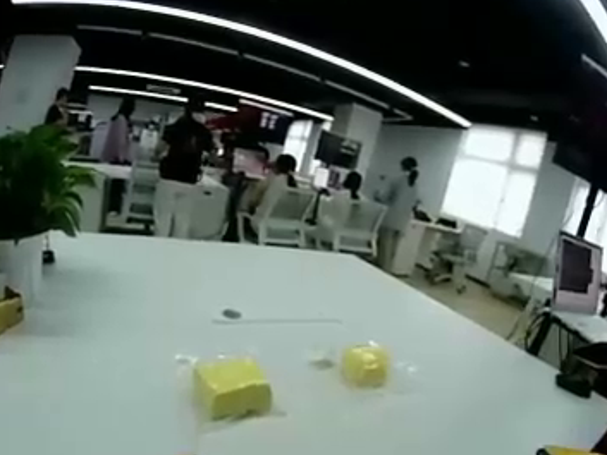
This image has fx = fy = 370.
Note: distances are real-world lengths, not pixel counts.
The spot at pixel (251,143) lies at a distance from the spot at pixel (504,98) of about 3.2 metres.
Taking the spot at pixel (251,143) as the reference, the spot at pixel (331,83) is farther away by 2.2 metres.
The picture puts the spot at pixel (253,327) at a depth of 0.7 metres.
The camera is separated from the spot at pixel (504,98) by 4.0 metres.
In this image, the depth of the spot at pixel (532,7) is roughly 2.1 metres.
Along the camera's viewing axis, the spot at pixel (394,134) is 6.7 metres out.
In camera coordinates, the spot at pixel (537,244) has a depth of 4.5 metres.
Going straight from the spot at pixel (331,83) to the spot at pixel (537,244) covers 4.2 metres.
